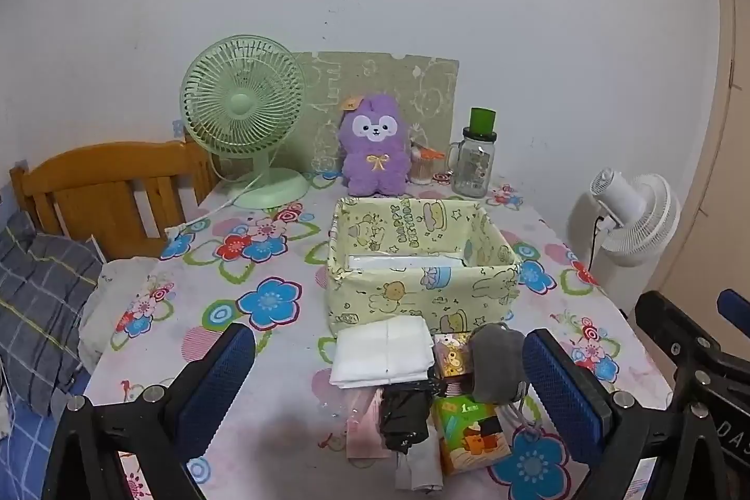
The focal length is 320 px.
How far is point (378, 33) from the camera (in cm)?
59.4
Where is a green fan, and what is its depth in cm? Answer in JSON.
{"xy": [242, 91], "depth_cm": 42.3}
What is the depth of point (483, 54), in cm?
63.2
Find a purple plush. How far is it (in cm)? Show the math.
Location: (372, 131)
Edge pixels: (345, 149), (404, 142)
Apparent size = sqrt((404 - 345)^2 + (149 - 142)^2) = 59 px
True size ≈ 12.1 cm
Distance from the camera = focal length * true size / apparent size = 320 * 12.1 / 59 = 65.6 cm
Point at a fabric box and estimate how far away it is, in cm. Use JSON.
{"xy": [474, 294], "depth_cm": 31.4}
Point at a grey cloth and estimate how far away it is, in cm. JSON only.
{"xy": [494, 346], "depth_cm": 26.4}
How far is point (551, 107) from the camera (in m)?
0.710
